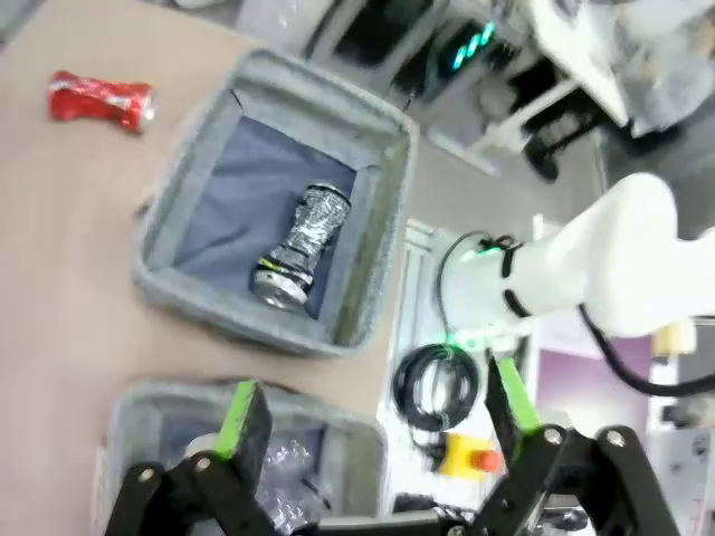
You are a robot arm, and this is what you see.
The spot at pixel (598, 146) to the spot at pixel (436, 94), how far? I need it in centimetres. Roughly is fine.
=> 183 cm
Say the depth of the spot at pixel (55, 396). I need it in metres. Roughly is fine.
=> 0.29 m
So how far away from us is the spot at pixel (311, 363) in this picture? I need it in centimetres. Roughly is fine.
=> 42 cm
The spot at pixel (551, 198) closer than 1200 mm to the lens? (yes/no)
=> No
